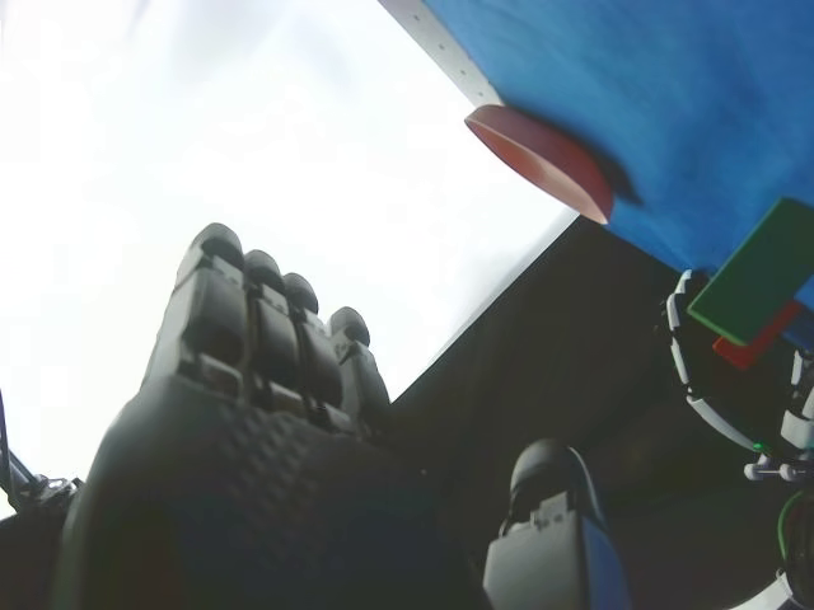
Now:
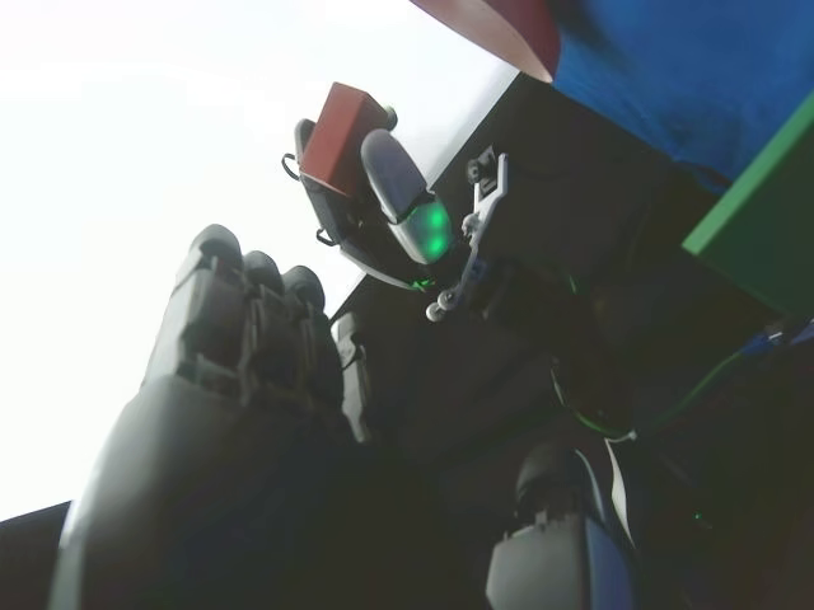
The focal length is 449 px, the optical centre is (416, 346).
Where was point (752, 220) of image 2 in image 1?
[720, 297]
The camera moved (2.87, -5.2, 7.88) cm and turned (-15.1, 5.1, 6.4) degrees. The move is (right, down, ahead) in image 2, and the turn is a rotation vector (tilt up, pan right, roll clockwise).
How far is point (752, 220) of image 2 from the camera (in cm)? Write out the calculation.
Same point in image 1: (720, 297)
Lens distortion: too large to triangulate
Depth ~ 9.8 cm
